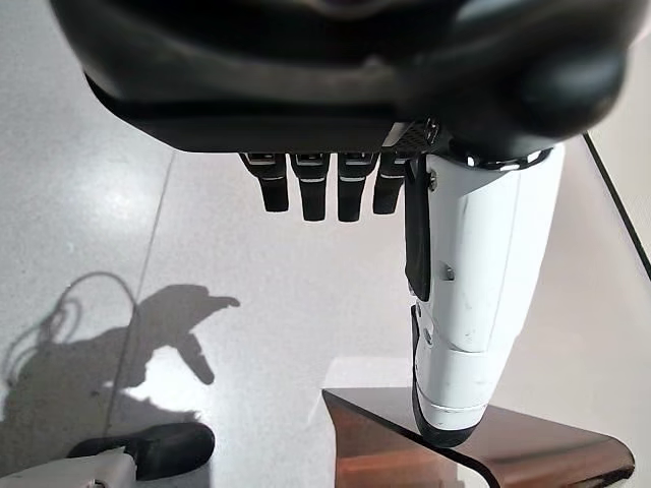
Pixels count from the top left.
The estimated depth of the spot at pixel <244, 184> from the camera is 64.0 cm.
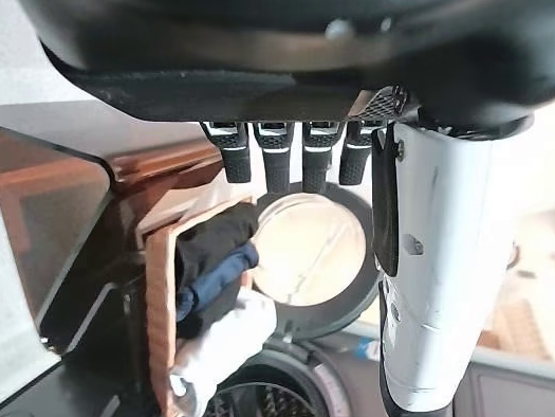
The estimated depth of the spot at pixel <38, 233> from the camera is 60.0 cm.
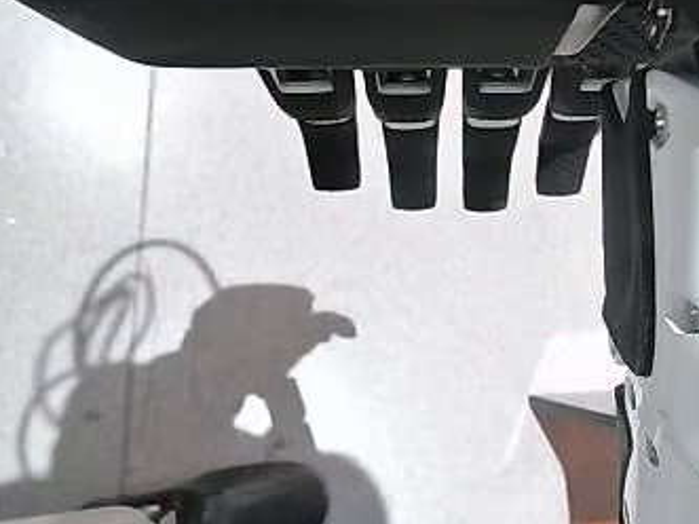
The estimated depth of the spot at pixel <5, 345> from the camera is 51.1 cm.
